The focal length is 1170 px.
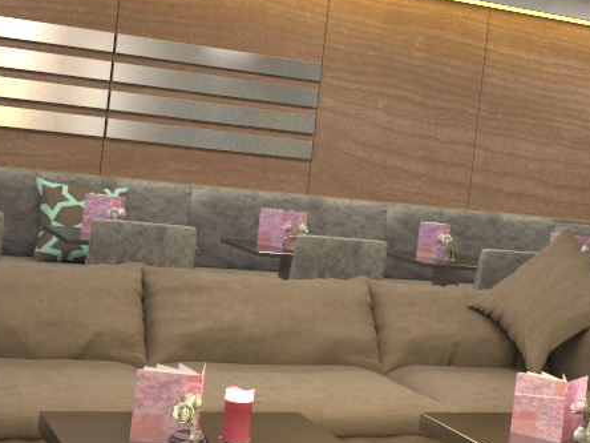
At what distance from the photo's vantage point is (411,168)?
6341 mm

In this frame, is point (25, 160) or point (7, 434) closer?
point (7, 434)

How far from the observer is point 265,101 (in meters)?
6.00

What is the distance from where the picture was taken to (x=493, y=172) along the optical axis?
257 inches

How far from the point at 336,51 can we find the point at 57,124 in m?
1.48

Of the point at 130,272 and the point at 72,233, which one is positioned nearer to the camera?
the point at 130,272

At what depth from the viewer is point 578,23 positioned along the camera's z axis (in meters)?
6.61

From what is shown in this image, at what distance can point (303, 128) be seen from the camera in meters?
6.07

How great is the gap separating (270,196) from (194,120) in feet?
1.74

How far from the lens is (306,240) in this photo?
4.55 m

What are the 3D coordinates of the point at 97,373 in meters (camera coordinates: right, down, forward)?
(-0.56, 0.43, 3.44)

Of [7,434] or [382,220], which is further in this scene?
[382,220]

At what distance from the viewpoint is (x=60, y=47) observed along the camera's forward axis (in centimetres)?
561

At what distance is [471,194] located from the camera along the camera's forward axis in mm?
6491

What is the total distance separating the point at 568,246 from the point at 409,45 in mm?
2411

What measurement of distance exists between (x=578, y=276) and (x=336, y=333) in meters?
0.88

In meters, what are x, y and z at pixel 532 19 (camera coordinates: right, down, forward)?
(1.34, -1.14, 6.52)

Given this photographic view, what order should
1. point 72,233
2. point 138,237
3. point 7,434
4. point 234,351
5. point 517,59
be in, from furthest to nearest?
point 517,59 > point 72,233 > point 138,237 > point 234,351 > point 7,434

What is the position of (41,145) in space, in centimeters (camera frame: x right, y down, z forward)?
(-118, -36, 563)

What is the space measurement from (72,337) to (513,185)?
3.62 m

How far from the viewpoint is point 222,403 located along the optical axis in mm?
3248

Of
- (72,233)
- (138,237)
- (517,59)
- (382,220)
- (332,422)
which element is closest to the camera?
(332,422)

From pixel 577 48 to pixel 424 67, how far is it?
1.00m
